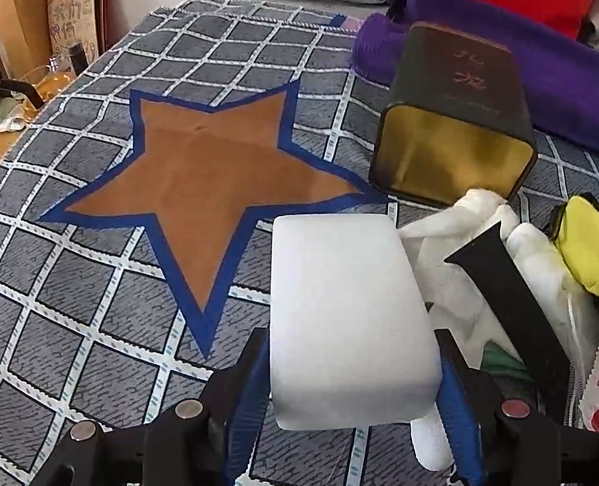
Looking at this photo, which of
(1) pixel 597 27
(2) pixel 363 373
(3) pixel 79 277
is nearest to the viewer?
(2) pixel 363 373

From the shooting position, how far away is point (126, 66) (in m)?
0.274

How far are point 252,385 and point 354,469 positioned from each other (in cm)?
7.0

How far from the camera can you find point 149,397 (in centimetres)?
13.9

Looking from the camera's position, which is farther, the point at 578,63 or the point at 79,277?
the point at 578,63

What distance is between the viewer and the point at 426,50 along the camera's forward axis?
0.189 meters

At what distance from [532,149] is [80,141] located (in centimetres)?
27.2

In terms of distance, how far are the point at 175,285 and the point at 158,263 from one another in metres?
0.015

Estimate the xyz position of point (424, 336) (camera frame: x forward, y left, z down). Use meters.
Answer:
(0.107, -0.038, 0.029)

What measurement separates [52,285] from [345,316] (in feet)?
0.499

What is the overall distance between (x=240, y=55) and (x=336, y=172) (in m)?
0.157

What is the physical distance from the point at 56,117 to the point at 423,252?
27.4cm

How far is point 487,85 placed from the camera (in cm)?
16.9

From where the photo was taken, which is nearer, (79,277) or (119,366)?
(119,366)

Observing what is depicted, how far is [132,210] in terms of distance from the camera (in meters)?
0.191

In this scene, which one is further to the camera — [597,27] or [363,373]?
[597,27]

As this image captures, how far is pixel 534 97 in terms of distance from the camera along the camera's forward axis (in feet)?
0.754

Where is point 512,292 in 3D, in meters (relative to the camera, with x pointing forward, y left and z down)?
(0.139, -0.090, 0.022)

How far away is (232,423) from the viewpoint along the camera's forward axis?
74mm

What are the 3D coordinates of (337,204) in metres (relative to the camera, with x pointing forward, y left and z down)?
(0.197, -0.020, -0.021)

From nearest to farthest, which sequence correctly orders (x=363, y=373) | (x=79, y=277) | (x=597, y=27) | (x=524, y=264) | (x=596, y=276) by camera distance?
(x=363, y=373) < (x=596, y=276) < (x=524, y=264) < (x=79, y=277) < (x=597, y=27)

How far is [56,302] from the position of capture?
6.22 inches

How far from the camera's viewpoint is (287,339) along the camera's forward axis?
10.9 cm
